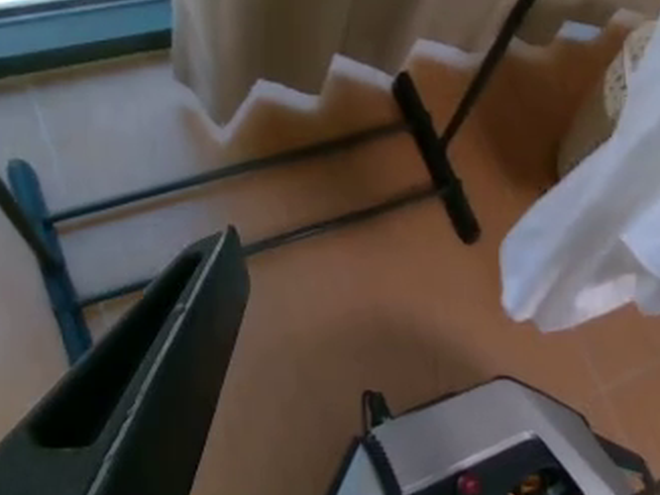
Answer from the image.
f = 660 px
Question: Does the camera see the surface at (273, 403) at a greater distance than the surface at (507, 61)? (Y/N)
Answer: N

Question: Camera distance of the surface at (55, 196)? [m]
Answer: 1.27 meters

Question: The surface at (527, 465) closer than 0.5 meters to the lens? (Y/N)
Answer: N

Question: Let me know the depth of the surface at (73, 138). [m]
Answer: 1.31 meters

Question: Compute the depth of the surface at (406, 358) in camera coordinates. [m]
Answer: 1.28 meters

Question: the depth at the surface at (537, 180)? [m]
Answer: 1.46 meters

